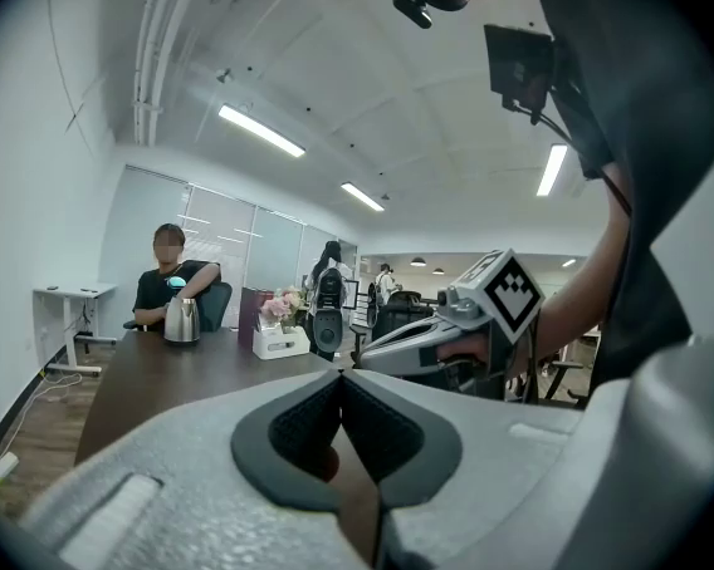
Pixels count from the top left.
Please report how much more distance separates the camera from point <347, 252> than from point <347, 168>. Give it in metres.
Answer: 1.73 meters
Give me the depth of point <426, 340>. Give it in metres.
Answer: 0.17 meters
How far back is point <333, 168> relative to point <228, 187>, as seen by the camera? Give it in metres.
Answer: 1.12 meters
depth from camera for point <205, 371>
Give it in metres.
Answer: 0.50 meters
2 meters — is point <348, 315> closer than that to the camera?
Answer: no
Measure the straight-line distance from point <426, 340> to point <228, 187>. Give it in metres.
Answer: 3.57 meters
